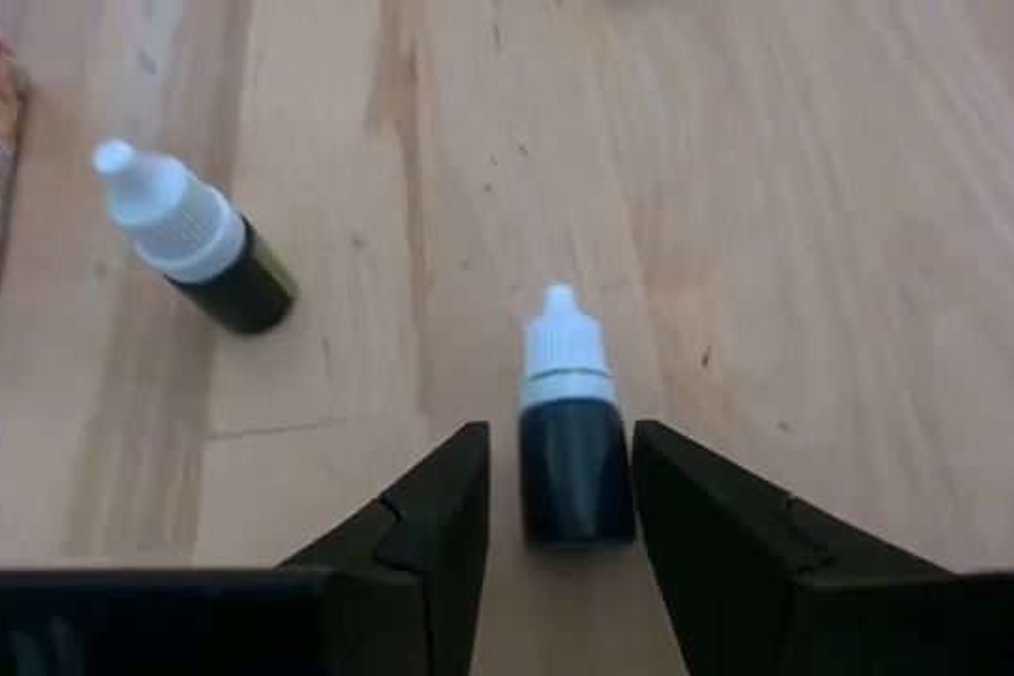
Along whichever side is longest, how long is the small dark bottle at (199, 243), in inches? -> 1.9 inches
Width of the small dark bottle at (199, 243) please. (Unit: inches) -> 0.7 inches
